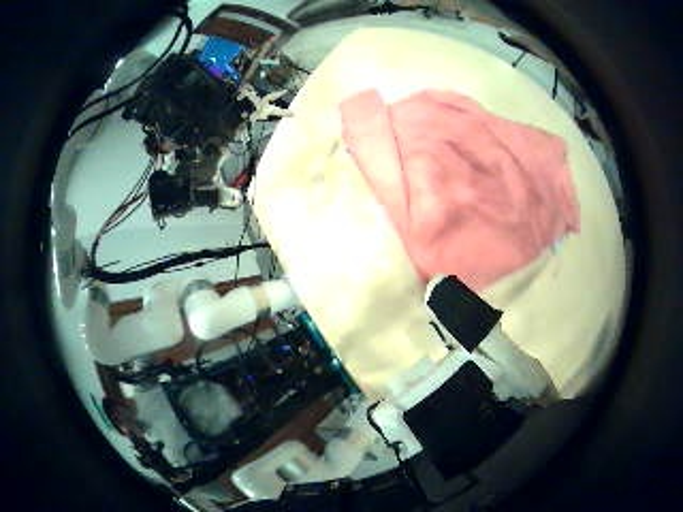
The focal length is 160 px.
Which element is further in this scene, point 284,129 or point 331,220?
point 284,129

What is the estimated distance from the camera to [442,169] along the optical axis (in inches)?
6.49

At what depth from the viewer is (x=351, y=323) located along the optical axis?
0.328 meters

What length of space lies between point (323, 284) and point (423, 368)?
0.896 ft

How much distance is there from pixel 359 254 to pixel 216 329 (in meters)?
0.348

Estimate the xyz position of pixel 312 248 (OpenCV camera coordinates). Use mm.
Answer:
(-56, -7, 376)

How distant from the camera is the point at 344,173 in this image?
0.302m

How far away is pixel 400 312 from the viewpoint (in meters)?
0.261

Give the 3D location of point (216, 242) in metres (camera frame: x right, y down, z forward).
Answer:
(-1.437, -0.115, 1.652)

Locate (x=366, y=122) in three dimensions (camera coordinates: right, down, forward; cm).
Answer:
(4.5, -19.5, 19.9)

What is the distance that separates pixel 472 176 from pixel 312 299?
0.399 m

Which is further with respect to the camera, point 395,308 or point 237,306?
point 237,306

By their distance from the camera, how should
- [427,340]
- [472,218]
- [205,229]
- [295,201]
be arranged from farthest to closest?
[205,229] → [295,201] → [427,340] → [472,218]

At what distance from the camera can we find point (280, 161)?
42.9cm

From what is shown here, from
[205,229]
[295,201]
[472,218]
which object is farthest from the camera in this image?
[205,229]

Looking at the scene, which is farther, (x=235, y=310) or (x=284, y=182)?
(x=284, y=182)

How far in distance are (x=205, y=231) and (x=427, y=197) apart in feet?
7.393

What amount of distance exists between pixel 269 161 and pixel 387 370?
2.185 feet

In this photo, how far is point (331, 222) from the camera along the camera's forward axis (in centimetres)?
33.4

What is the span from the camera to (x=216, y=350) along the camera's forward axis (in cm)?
106.4

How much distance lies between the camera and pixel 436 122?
0.511 ft

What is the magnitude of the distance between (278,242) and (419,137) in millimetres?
425

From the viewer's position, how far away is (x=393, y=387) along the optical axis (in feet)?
0.892
